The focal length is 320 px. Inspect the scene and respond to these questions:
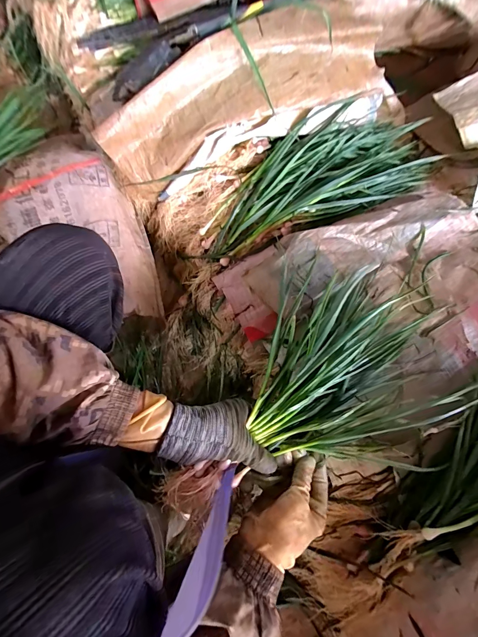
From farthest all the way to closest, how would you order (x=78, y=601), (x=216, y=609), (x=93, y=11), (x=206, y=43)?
(x=93, y=11) > (x=206, y=43) > (x=216, y=609) > (x=78, y=601)

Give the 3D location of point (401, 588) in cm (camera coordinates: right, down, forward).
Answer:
(20.7, 34.5, 41.0)

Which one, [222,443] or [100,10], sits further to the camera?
[100,10]

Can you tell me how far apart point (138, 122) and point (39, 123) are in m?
0.277

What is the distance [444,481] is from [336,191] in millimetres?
538

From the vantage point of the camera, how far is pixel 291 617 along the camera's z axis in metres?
0.535

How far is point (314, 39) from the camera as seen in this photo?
55.9 cm

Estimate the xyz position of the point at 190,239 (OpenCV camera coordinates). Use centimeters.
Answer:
(-10.0, -16.5, 67.0)

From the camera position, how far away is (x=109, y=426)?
303 millimetres

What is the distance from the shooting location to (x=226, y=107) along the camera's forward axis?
0.580 meters

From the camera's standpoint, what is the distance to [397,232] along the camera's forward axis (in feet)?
1.967

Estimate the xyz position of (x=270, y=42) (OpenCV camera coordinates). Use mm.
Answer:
(53, -474, 551)

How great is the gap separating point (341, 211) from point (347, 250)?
12.9 cm

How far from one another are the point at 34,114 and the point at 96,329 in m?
0.629

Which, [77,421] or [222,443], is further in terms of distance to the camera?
[222,443]

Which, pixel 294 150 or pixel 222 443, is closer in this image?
pixel 222 443

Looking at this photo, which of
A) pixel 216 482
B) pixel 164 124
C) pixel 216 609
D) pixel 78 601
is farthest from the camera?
pixel 164 124

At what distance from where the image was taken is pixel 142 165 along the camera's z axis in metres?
0.602

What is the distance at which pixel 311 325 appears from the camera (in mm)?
427

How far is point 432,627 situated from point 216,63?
2.872 ft

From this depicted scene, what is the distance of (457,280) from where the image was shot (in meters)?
0.563

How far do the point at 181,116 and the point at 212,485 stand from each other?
604 millimetres

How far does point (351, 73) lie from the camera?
0.608 metres
